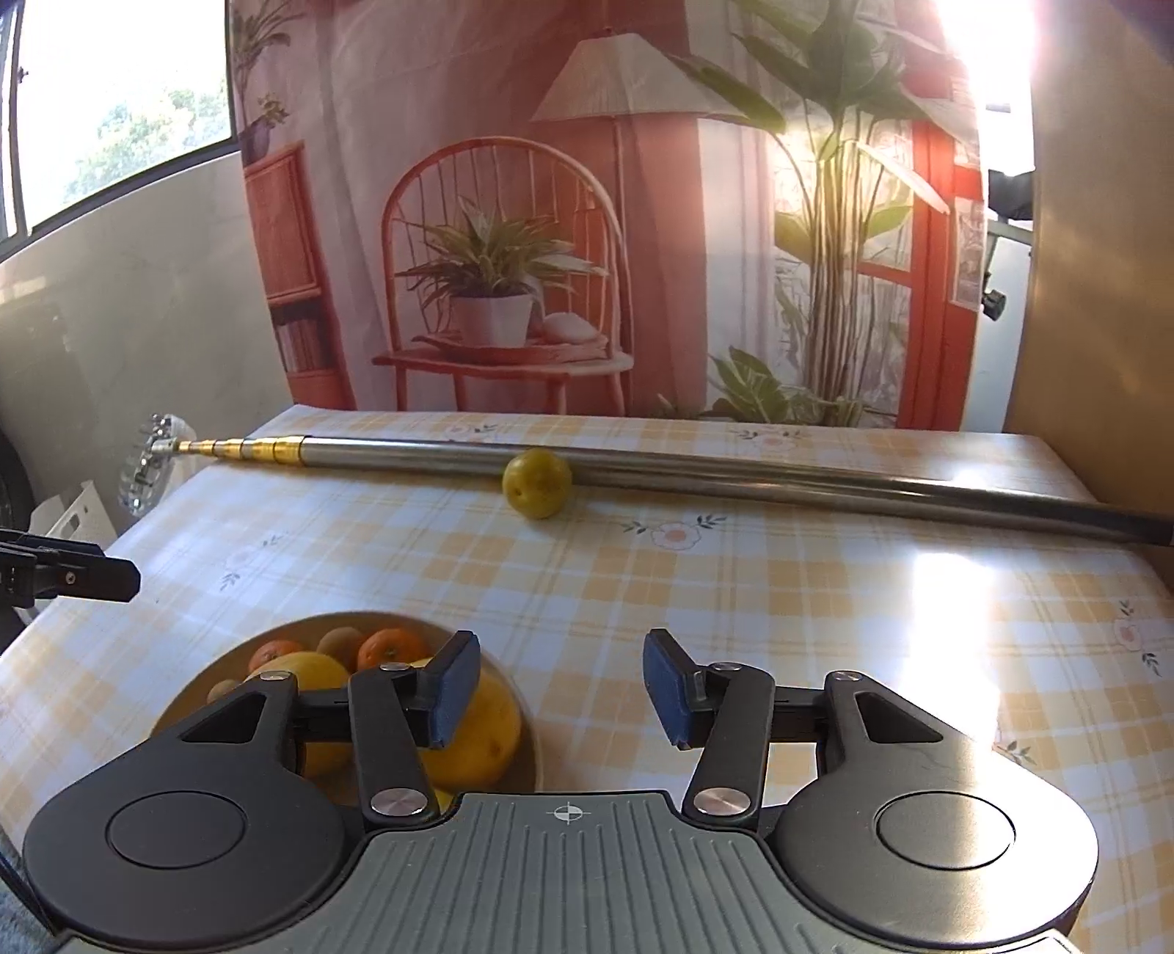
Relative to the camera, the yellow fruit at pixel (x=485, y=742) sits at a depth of eighteen centimetres.
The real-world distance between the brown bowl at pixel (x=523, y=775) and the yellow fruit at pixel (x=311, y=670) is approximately ten centimetres.
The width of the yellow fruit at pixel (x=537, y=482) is five centimetres.
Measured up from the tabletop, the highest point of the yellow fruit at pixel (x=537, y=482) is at four centimetres.
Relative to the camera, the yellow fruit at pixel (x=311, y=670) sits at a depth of twenty centimetres.
